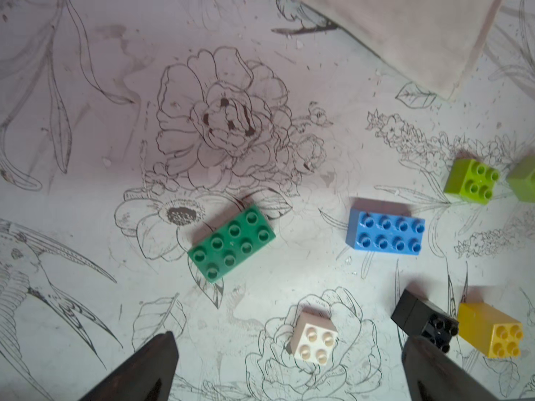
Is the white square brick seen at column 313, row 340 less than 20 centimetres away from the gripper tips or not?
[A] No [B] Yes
[B] Yes

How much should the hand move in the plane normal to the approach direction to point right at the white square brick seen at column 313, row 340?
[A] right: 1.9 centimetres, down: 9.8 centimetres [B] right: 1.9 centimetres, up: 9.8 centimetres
[A] right: 1.9 centimetres, down: 9.8 centimetres

